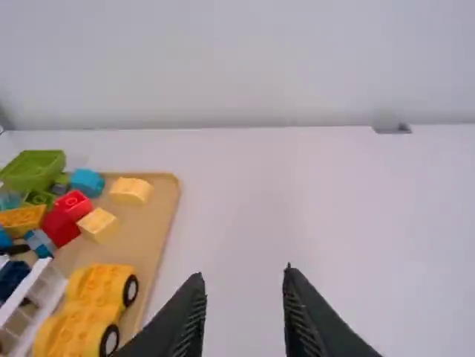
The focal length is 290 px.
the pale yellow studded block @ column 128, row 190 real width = 51mm.
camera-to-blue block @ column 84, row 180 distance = 396mm.
